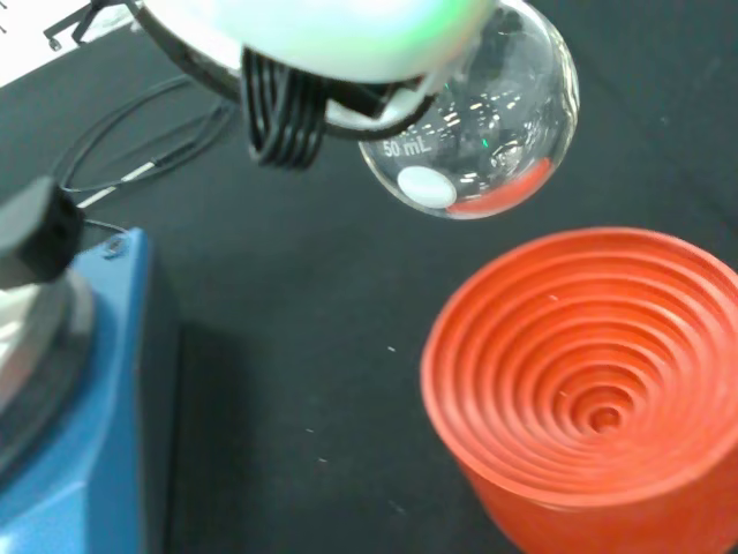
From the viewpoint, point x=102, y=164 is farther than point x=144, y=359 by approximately twenty-five centimetres.
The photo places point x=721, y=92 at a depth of thirty-four centimetres.
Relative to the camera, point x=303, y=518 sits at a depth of twenty-six centimetres.
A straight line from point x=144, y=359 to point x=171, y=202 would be nineteen centimetres long.
